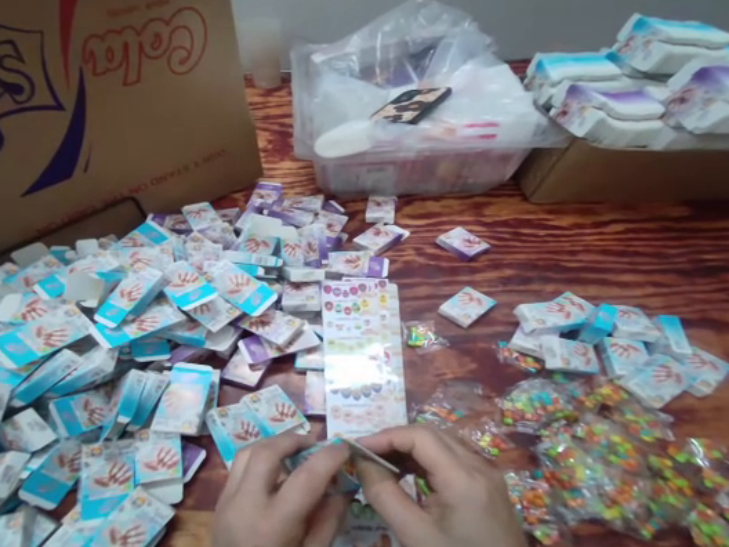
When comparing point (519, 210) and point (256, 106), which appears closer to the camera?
point (519, 210)

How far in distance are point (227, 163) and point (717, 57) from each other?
683 millimetres

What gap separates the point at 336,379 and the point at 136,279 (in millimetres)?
237

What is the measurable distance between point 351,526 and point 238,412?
0.513 feet

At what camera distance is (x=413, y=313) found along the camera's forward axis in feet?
1.779

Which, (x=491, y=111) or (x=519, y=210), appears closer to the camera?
(x=491, y=111)

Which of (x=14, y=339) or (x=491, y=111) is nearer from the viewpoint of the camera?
(x=14, y=339)

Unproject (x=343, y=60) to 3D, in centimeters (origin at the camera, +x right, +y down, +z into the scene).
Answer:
(-4.0, -47.0, 72.2)

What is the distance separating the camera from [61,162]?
0.418 m

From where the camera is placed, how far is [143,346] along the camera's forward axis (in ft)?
1.333

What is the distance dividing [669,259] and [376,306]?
43.6cm

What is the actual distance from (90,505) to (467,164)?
2.216 ft

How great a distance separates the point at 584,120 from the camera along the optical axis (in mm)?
588

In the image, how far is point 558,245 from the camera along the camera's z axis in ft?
2.168

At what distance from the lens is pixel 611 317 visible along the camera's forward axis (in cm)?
50.5

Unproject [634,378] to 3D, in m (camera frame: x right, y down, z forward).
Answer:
(0.268, 0.142, 0.490)

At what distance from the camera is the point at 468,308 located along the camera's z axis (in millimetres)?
539

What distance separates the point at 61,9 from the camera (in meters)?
0.332

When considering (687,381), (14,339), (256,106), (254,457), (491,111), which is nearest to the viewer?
(254,457)

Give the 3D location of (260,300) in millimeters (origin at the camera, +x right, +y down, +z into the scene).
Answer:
(-108, 36, 429)

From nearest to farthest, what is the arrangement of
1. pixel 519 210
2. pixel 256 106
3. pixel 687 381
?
pixel 687 381, pixel 519 210, pixel 256 106

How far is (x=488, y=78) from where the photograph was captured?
67.8 cm

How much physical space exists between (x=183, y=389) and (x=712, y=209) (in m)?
0.811
